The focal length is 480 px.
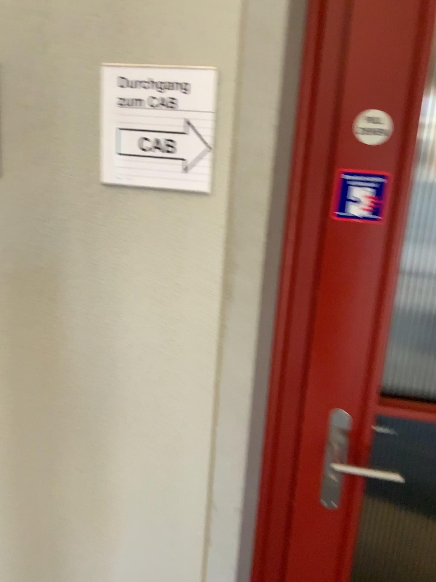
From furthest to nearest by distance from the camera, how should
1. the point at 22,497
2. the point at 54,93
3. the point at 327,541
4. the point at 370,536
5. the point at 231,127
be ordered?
the point at 22,497, the point at 327,541, the point at 370,536, the point at 54,93, the point at 231,127

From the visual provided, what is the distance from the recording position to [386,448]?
0.94 meters

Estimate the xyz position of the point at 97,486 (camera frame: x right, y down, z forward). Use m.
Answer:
(-0.27, 0.46, 1.10)

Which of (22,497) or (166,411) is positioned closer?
(166,411)

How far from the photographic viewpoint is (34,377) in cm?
107

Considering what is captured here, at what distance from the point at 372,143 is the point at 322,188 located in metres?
0.12

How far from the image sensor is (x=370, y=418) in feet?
3.15

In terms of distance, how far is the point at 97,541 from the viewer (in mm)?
1136

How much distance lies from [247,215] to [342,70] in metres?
0.30

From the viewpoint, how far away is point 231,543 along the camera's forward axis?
1.01 m

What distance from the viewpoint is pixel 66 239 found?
0.97m

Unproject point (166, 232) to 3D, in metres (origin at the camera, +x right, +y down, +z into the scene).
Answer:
(-0.10, -0.10, 0.92)

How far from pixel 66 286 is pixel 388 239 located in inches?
25.3

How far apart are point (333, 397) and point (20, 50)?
0.91 m

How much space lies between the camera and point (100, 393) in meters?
1.04

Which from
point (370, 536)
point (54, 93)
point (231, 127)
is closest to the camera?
point (231, 127)

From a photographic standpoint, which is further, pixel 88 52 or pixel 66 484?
pixel 66 484

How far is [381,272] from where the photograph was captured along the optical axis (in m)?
0.90

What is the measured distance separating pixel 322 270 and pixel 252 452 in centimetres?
40

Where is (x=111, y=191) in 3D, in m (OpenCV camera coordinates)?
(-0.20, -0.18, 0.93)

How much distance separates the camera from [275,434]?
103 centimetres

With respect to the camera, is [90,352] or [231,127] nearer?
[231,127]

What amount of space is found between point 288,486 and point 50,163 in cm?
85
